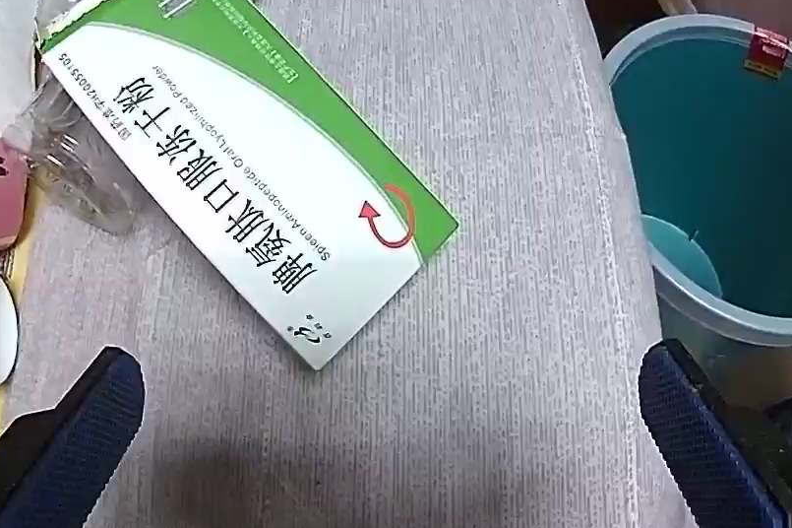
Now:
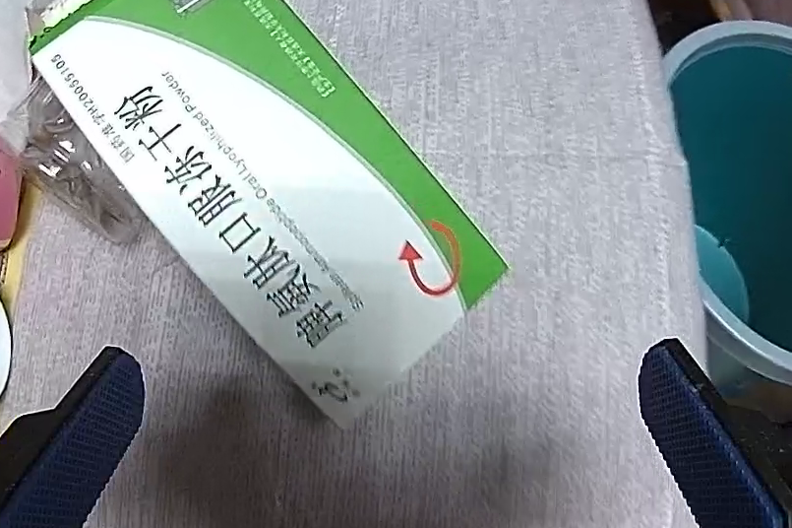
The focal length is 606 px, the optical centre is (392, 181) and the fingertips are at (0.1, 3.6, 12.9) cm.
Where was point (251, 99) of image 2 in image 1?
[228, 86]
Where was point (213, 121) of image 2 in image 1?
[196, 104]
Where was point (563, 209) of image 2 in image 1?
[510, 180]
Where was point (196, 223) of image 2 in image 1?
[184, 188]
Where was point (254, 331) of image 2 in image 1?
[235, 280]
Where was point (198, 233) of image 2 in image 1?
[185, 197]
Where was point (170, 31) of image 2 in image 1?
[158, 32]
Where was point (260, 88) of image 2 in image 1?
[235, 77]
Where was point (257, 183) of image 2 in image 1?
[235, 154]
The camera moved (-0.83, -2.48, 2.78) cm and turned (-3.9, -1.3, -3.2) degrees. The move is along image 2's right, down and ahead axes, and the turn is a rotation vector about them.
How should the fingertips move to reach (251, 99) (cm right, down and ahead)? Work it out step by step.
In image 1: (228, 86)
Lens distortion: small
With the camera's turn undone = (228, 86) rotated by (3.9, 1.3, 3.2) degrees = (247, 35)
Parallax in y = 35 − 99 = -64 px
Pixels from centre = 35 − 181 = -146 px
Depth = (focal length × move down − pixels from centre × move ahead) / parallax = (606 × (-2.48) − (-146) × 2.78) / (-64) = (-1502.88 − (-405.88)) / (-64) = -1097 / (-64) = 17.1 cm
Right of the camera = (x − centre x) × depth / focal length = (251 − 392) × 17.1 / 606 = -4.0 cm
Down from the camera = (y − centre y) × depth / focal length = (99 − 181) × 17.1 / 606 = -2.3 cm
From the fingertips = (right, down, depth) − fingertips = (-4.0, -2.3, 17.1) − (0.1, 3.6, 12.9) = (-4.1, -5.9, 4.2) cm
Between the fingers? no
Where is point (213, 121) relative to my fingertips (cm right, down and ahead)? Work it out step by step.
In image 1: (196, 104)
Lens distortion: small
With the camera's turn undone = (196, 104) rotated by (3.9, 1.3, 3.2) degrees = (215, 52)
Parallax in y = 52 − 121 = -69 px
Pixels from centre = 52 − 181 = -129 px
Depth = (focal length × move down − pixels from centre × move ahead) / parallax = (606 × (-2.48) − (-129) × 2.78) / (-69) = (-1502.88 − (-358.62)) / (-69) = -1144.26 / (-69) = 16.6 cm
Right of the camera = (x − centre x) × depth / focal length = (213 − 392) × 16.6 / 606 = -4.9 cm
Down from the camera = (y − centre y) × depth / focal length = (121 − 181) × 16.6 / 606 = -1.6 cm
From the fingertips = (right, down, depth) − fingertips = (-4.9, -1.6, 16.6) − (0.1, 3.6, 12.9) = (-5.0, -5.2, 3.7) cm
Between the fingers? no
